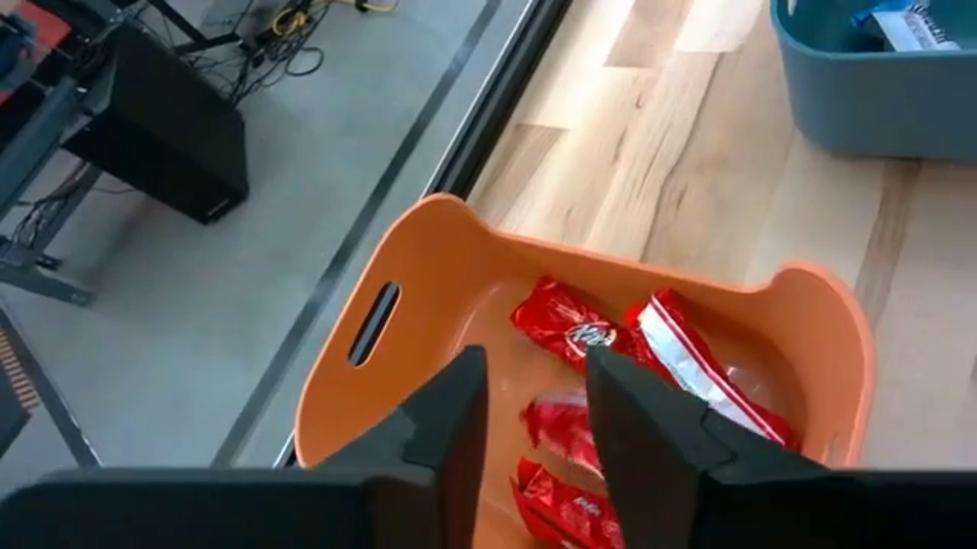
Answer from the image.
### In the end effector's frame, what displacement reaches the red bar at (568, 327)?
right: 2.7 centimetres, down: 5.1 centimetres and forward: 12.7 centimetres

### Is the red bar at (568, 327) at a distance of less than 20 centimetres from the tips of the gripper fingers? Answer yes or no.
yes

